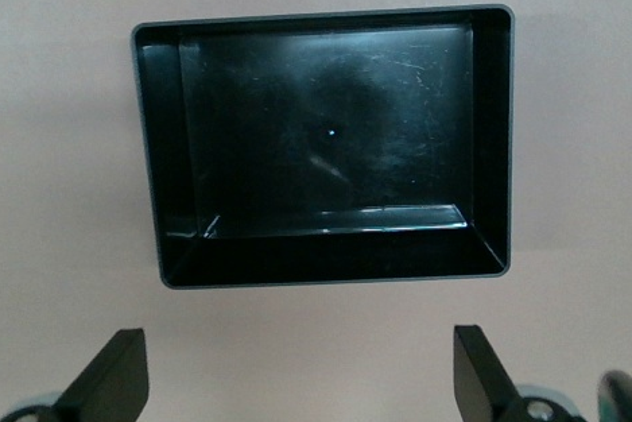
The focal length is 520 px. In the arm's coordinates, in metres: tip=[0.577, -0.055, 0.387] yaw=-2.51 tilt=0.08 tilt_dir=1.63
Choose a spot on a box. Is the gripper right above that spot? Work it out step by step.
Box: pixel (489, 144)
Going straight down, the gripper lands at: (338, 130)
Offset right in the image ≈ 0.150 m
Offset up in the image ≈ -0.008 m
Image right, in the arm's axes = (cos(yaw), sin(yaw)) = (cos(-2.51), sin(-2.51)) = (-0.807, -0.590)
Image up, in the arm's axes = (-sin(yaw), cos(yaw)) = (0.590, -0.807)
Move = offset right × image right + offset up × image up = 0.150 × (-0.807, -0.590) + (-0.008) × (0.590, -0.807) = (-0.126, -0.082) m
Goal = tip + move = (0.577, -0.055) + (-0.126, -0.082) = (0.451, -0.137) m
Distance to move = √((-0.126)² + (-0.082)²) = 0.150 m
Lined up (within 0.02 m)? 0.150 ≥ 0.02, so no
